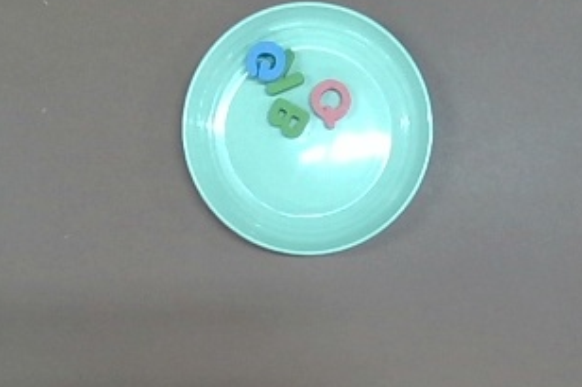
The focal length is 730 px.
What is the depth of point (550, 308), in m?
0.613
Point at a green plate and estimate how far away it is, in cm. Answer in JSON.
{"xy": [359, 189], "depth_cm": 60.0}
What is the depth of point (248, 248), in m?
0.610
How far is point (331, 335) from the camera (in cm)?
61.6
